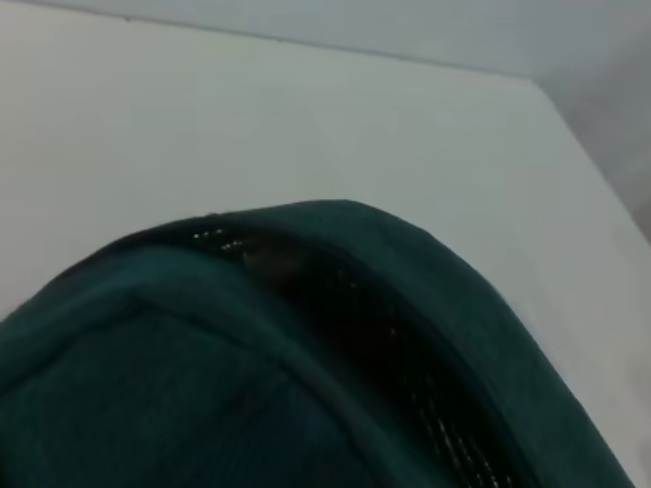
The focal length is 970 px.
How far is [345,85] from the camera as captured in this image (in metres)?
0.68

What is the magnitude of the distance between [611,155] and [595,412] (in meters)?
0.72

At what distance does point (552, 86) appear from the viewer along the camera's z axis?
0.98 metres

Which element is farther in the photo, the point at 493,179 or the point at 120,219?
the point at 493,179

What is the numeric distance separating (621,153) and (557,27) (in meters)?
0.54

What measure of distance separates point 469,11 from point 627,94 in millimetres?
443

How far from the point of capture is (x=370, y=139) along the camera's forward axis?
66.4 centimetres

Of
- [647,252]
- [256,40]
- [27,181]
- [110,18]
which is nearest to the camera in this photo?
[27,181]

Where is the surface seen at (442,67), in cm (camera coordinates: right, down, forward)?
(9.7, -14.7, 80.6)

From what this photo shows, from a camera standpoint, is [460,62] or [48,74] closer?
[48,74]

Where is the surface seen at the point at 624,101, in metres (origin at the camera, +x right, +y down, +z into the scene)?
(0.343, -0.165, 1.129)

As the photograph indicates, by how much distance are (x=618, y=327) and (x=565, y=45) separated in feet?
0.92

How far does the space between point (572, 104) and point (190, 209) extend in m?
0.67

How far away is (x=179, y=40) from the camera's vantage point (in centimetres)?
56.8

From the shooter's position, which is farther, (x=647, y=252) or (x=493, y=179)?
(x=647, y=252)

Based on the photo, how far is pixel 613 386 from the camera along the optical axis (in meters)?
0.70

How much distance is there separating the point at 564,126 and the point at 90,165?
578mm

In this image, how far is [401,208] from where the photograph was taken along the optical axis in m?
0.64

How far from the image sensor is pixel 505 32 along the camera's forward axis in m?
0.81

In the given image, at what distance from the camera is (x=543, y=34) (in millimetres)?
849

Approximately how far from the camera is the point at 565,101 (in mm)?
1037

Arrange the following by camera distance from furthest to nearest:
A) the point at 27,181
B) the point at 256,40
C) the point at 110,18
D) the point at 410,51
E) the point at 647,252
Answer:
1. the point at 647,252
2. the point at 410,51
3. the point at 256,40
4. the point at 110,18
5. the point at 27,181

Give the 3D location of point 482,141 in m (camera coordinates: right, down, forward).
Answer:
(0.127, -0.083, 0.787)
